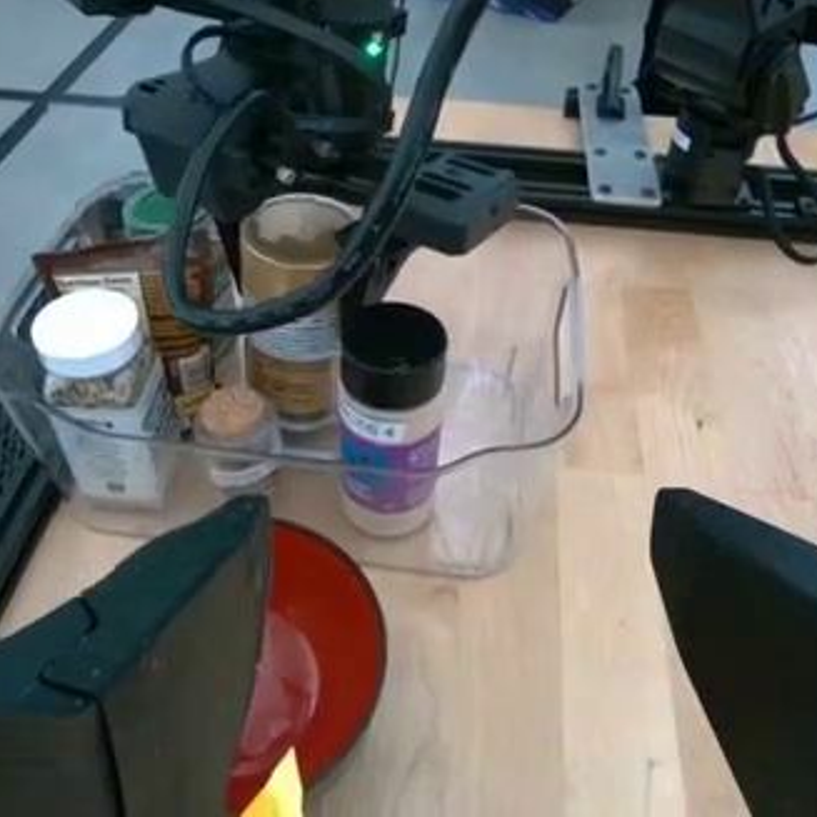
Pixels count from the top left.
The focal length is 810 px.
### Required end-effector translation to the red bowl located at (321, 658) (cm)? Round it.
3 cm to the left, 15 cm down, 16 cm forward.

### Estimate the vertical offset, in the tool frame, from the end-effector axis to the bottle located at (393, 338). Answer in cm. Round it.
4 cm down.

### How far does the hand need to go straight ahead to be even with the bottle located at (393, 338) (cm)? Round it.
Roughly 22 cm.

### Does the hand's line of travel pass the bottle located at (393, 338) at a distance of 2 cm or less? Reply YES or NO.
NO.

